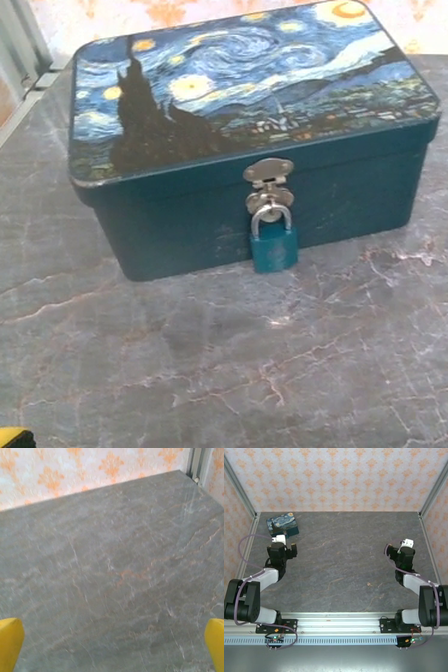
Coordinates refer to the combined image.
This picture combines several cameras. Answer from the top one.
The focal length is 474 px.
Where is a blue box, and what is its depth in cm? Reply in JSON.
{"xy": [248, 131], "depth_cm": 21.6}
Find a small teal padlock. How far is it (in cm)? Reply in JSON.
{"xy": [274, 244], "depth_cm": 24.2}
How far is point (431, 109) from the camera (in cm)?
21.5
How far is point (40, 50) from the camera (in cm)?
44.2
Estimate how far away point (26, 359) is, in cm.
23.8
